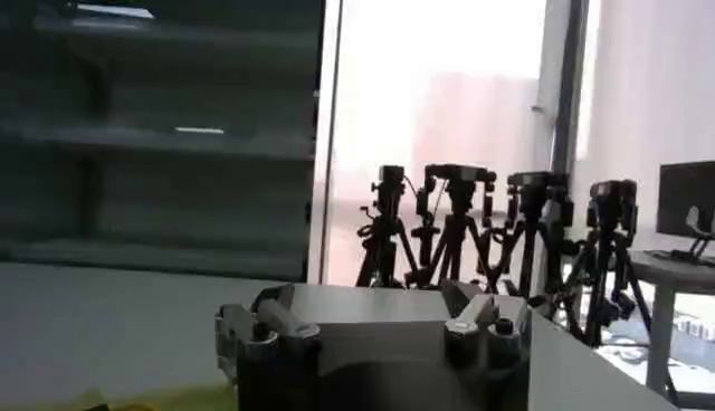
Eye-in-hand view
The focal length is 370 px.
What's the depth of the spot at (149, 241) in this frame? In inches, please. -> 51.3 in
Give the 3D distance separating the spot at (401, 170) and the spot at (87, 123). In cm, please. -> 121.9 cm
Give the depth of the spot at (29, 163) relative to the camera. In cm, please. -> 117.4 cm
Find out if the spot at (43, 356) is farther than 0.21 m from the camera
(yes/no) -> Yes
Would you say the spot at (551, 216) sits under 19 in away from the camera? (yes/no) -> No
